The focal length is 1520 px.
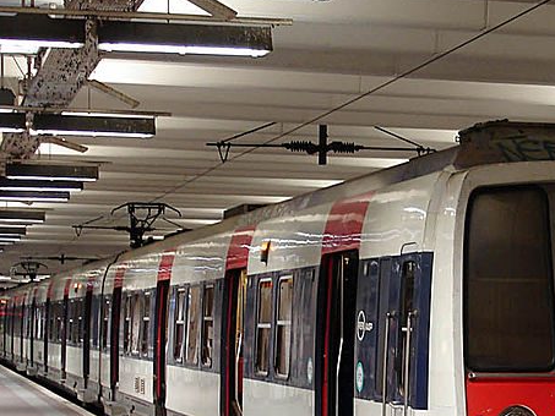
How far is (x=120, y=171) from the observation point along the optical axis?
30485 mm

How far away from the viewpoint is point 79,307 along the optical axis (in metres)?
31.3

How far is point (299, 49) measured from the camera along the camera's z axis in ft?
60.5

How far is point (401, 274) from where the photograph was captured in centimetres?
1005

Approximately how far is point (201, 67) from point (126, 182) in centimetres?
1313

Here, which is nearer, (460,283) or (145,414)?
(460,283)

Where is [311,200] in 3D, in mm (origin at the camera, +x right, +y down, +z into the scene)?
(308, -71, 13648)

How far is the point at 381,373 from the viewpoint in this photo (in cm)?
1021

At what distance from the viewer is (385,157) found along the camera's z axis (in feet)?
88.6

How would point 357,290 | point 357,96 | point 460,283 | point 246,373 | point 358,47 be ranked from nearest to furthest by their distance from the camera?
1. point 460,283
2. point 357,290
3. point 246,373
4. point 358,47
5. point 357,96

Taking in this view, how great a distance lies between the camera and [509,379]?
8.89m

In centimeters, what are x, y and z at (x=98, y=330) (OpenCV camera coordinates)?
(-324, 224, 2791)

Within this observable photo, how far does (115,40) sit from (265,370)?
3.47 m

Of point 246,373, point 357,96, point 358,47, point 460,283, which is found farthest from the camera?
point 357,96

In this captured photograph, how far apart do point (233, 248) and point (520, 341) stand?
7.84 metres

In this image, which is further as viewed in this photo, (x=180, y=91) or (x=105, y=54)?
(x=180, y=91)

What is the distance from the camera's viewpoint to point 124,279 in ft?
83.4

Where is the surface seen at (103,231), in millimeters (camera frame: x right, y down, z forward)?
(-5326, 746, 47403)

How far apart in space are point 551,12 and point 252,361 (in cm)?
495

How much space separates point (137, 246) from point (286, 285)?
1368cm

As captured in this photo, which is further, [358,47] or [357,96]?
[357,96]

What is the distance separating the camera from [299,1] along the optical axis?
1577cm

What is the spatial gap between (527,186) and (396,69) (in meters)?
9.73
